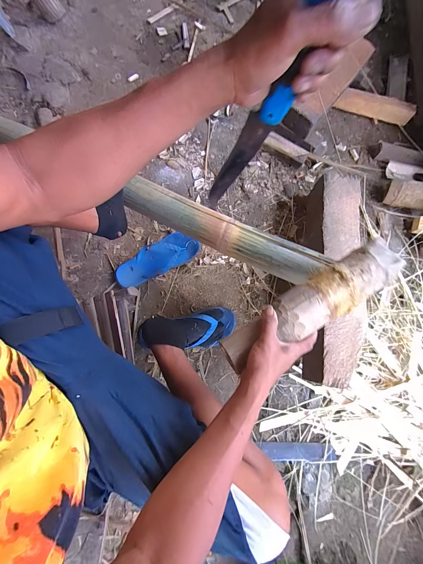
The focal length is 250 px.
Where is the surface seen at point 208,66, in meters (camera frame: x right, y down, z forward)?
(-0.003, -0.186, 0.211)

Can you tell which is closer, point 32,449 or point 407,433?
point 32,449

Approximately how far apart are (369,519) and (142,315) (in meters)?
0.838

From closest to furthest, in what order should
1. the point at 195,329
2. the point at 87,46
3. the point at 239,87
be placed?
1. the point at 239,87
2. the point at 195,329
3. the point at 87,46

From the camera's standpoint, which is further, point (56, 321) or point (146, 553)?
point (56, 321)

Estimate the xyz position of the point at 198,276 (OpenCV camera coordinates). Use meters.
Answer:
(-0.044, -0.021, 0.781)

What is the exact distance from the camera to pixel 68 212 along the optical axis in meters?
0.284

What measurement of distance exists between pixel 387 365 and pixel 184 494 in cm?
68.1

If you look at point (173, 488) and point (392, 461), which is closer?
point (173, 488)

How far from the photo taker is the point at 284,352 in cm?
40.0

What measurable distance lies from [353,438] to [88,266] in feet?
2.961

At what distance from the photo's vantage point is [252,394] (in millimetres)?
359

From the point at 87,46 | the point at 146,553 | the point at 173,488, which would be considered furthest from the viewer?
the point at 87,46

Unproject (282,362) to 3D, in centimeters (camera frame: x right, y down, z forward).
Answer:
(10.7, 12.2, 39.2)

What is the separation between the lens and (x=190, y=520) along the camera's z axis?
28.3 centimetres

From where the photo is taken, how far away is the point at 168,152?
86.5 cm

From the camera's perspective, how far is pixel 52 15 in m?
0.879

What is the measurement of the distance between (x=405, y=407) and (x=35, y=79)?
158.4cm

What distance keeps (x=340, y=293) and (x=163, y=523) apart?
401 mm

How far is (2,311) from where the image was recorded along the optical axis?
0.294m

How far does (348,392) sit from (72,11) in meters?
1.641

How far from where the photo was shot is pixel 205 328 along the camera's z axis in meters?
0.671

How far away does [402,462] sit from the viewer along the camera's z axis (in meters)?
0.711
